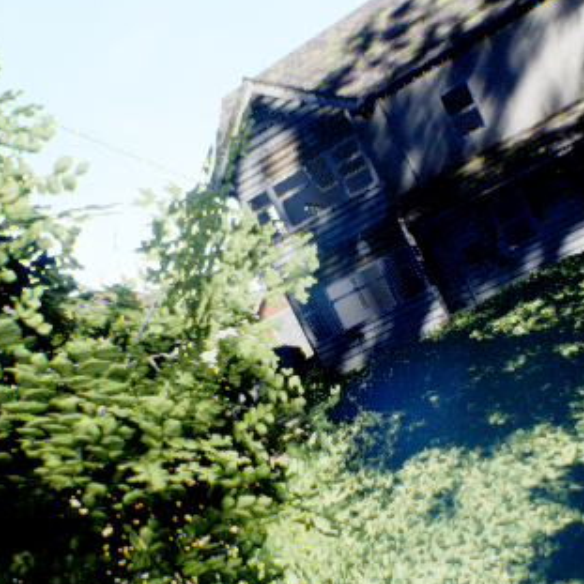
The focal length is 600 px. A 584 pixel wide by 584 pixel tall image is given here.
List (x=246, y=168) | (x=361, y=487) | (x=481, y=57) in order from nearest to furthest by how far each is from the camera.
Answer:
(x=361, y=487)
(x=481, y=57)
(x=246, y=168)

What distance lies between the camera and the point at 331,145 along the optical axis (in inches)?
709

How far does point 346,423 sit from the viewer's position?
12740mm

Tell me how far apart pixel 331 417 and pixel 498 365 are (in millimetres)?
3810

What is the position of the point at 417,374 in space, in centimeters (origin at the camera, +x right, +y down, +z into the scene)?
(290, 191, 1336)

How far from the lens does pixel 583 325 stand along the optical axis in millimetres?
10932

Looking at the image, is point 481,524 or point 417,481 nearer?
point 481,524

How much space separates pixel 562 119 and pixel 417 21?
609 centimetres

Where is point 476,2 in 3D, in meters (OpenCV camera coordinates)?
(5.57, -8.56, 18.20)

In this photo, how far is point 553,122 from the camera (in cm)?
1657

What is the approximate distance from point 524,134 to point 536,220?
8.12 feet

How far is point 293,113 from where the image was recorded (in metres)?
18.3

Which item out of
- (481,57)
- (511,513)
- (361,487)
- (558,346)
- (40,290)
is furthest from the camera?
(481,57)

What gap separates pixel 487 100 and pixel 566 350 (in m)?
9.81

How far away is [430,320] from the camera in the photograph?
17.6 m

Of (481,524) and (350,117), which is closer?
(481,524)

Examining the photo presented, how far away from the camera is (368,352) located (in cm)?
1840

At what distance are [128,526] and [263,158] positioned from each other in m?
17.0

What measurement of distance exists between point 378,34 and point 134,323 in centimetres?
2000

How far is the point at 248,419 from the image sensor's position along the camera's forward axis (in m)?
3.10

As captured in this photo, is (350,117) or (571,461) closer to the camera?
(571,461)

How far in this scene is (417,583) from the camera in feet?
21.8

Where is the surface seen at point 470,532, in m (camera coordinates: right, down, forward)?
(2.20, 2.95, 6.97)
